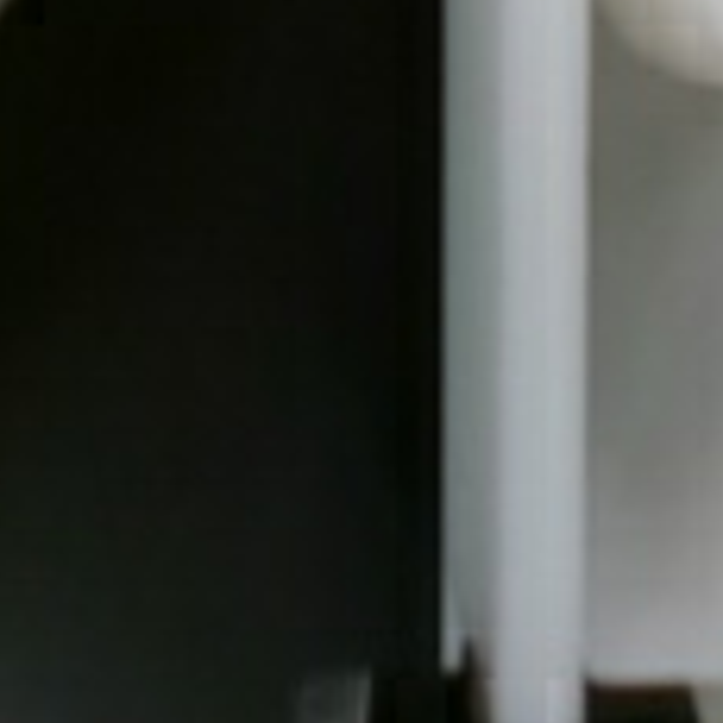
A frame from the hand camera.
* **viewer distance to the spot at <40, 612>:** 12.0 centimeters
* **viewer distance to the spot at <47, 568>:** 11.9 centimeters
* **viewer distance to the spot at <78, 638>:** 12.0 centimeters
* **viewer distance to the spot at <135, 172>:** 11.5 centimeters
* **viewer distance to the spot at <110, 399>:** 11.7 centimeters
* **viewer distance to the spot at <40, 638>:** 12.0 centimeters
